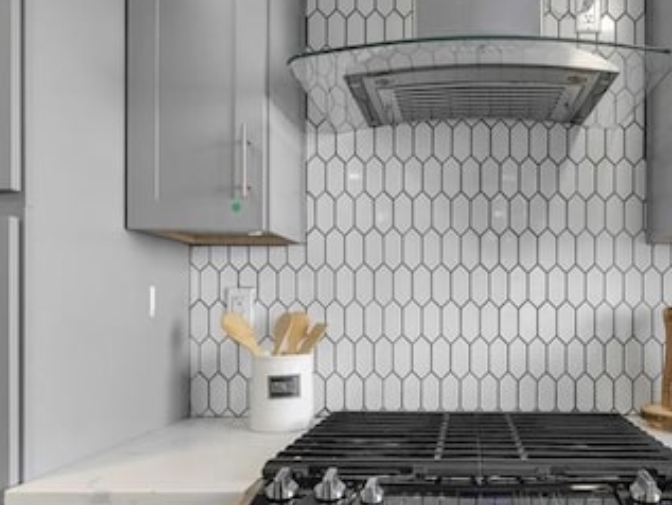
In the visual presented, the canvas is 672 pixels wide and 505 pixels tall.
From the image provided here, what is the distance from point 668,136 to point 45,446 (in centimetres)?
157

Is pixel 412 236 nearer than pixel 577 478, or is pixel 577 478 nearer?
pixel 577 478

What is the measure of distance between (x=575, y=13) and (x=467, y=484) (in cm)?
137

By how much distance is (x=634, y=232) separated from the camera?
82.8 inches

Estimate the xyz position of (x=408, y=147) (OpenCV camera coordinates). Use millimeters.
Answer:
(211, -300, 2227)

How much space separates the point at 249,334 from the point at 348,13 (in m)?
0.95

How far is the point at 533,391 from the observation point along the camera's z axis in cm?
214

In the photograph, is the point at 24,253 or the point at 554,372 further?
the point at 554,372

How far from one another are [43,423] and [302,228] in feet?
2.94

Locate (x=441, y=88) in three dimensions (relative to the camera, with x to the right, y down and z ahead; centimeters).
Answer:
(25, -38, 180)

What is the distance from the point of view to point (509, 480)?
4.55 feet

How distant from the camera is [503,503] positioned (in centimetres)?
130

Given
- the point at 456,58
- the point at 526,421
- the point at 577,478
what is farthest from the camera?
the point at 526,421

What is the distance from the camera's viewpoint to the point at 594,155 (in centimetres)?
213

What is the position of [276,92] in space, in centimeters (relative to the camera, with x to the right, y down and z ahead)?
(-14, -39, 198)

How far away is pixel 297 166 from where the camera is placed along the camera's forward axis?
7.16 feet

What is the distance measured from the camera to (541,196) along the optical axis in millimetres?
2156

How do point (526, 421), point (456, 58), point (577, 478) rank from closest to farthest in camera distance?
point (577, 478) < point (456, 58) < point (526, 421)

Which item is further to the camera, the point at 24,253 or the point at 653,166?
the point at 653,166

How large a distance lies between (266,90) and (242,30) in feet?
0.47

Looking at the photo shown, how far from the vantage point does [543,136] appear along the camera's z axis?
2.16m

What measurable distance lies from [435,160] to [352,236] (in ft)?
1.06

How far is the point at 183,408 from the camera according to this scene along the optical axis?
7.44 ft
